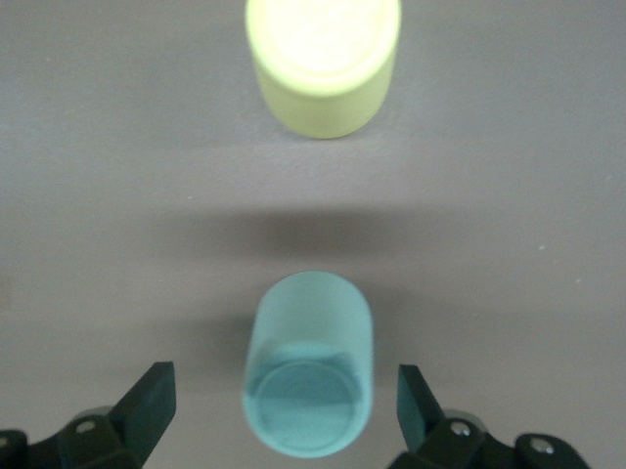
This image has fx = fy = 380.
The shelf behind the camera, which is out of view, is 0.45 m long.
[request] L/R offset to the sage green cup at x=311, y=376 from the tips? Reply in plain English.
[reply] For the fingers to line up with the sage green cup at x=311, y=376, the hand should shift 0.009 m right.
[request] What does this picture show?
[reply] It shows a light blue cup-like object between two black gripper fingers, with a pale yellow-green one further up on a grey surface.
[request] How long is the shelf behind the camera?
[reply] The shelf is 0.45 m long.
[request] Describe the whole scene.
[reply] Two cup-like objects are on a plain grey surface, a pale yellow-green one at the top and a light blue one lower down. Two black gripper fingers reach in from the bottom corners, on either side of the light blue one. Soft shadows fall across the surface.
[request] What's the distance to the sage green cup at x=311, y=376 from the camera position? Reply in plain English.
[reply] The image puts the sage green cup at x=311, y=376 at a depth of 0.159 m.
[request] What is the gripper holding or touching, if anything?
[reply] Nothing, as far as can be seen.
